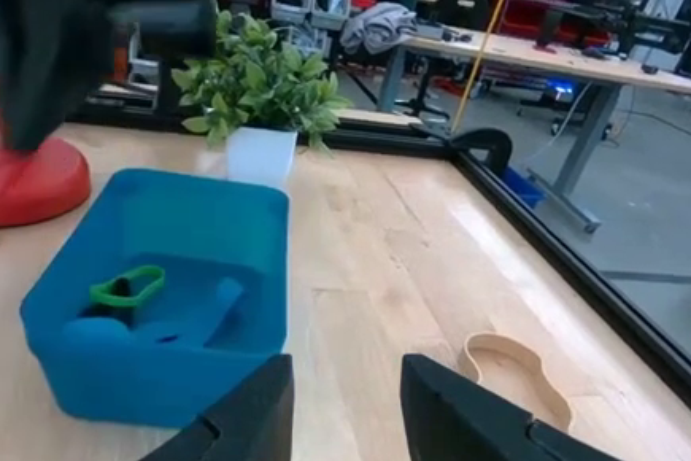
<question>Current distance from fingertips to the teal-blue bin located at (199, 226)? Use a full sentence.</question>
<answer>From the end effector fingertips to the teal-blue bin it is 31.2 centimeters.</answer>
<question>The small potted plant is to the right of the end effector, true? (yes/no)</question>
<answer>no</answer>
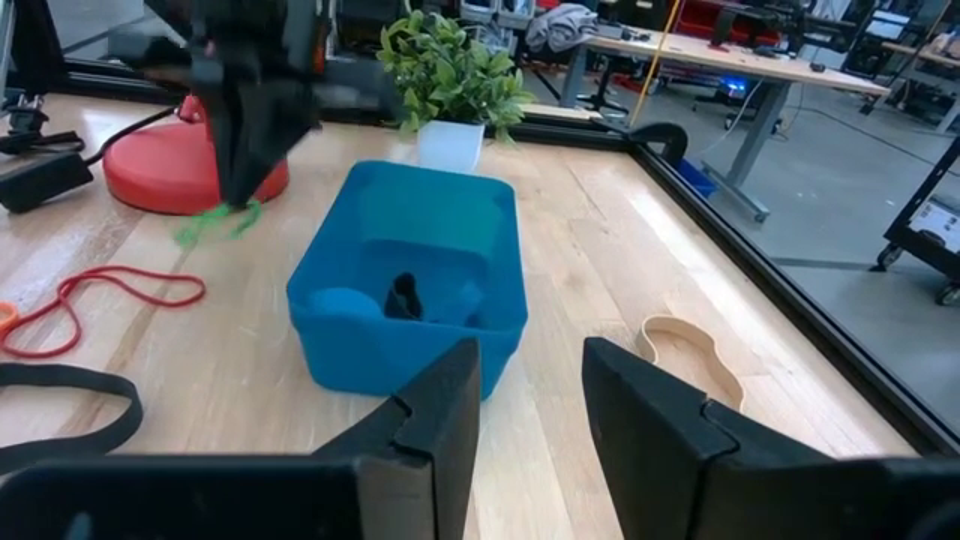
<question>Current distance from fingertips to the small potted plant? Use a full sentence.</question>
<answer>From the end effector fingertips to the small potted plant it is 39.3 centimeters.</answer>
<question>The teal-blue bin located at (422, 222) is to the right of the end effector, true? (yes/no)</question>
<answer>no</answer>
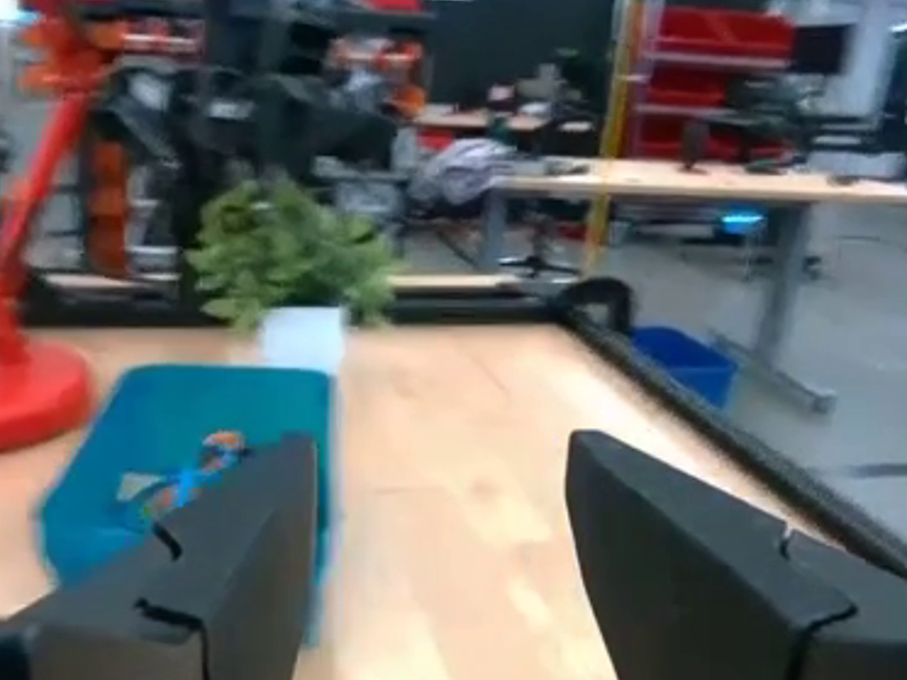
<question>Current distance from fingertips to the teal-blue bin located at (176, 403)? Use a full sentence.</question>
<answer>From the end effector fingertips to the teal-blue bin located at (176, 403) it is 40.5 centimeters.</answer>
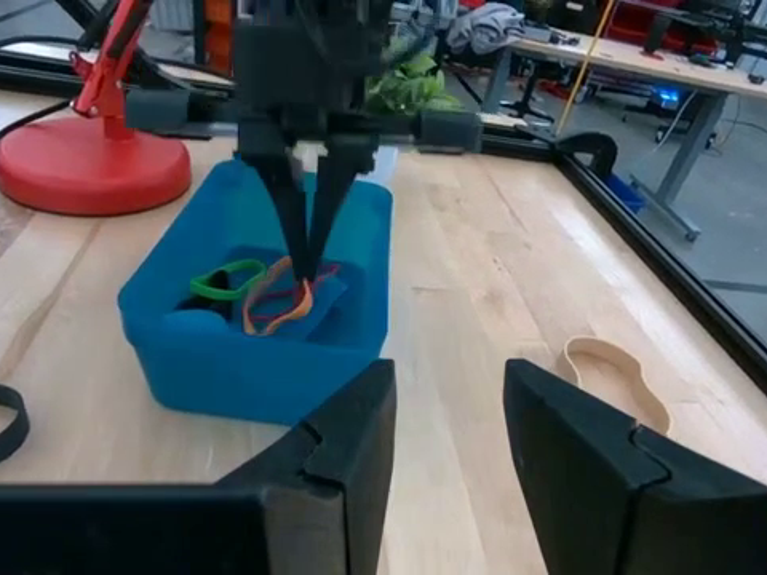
<question>Current distance from fingertips to the teal-blue bin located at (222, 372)? Use a full sentence.</question>
<answer>From the end effector fingertips to the teal-blue bin it is 17.4 centimeters.</answer>
